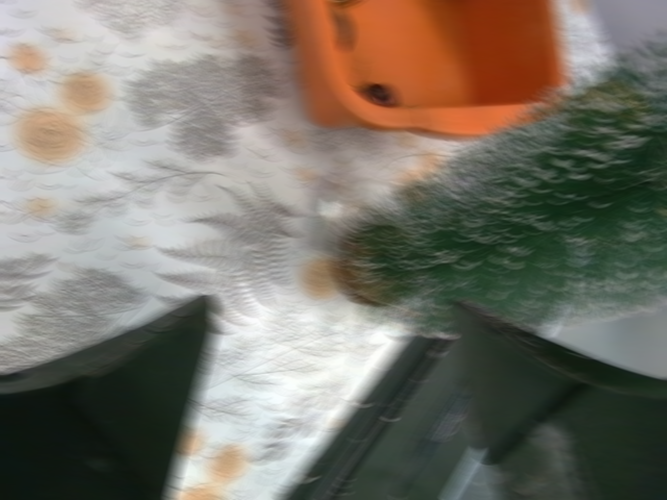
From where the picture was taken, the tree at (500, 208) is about 17.7 cm away.
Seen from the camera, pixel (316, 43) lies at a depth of 28.7 cm.
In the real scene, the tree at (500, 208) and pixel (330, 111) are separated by 20.2 cm, point to point.
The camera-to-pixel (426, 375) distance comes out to 43.6 cm.
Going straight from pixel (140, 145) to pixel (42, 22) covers 10.3 cm.
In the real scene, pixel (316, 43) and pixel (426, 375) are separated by 33.7 cm, point to point.
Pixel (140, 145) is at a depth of 31.4 cm.
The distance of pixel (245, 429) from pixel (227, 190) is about 20.3 cm.
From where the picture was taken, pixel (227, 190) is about 34.5 cm away.
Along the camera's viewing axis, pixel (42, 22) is 28.8 cm out.
